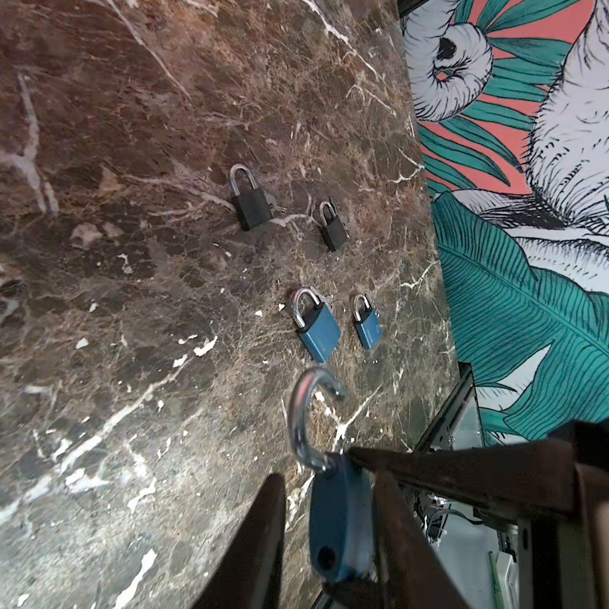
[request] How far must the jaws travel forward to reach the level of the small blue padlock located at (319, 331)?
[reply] 0.225m
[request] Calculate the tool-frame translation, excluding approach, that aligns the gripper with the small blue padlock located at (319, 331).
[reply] left 0.001m / down 0.094m
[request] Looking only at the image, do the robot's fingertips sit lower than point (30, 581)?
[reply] no
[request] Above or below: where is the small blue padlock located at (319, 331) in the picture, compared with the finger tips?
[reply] above
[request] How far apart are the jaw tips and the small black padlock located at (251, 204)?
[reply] 0.241m
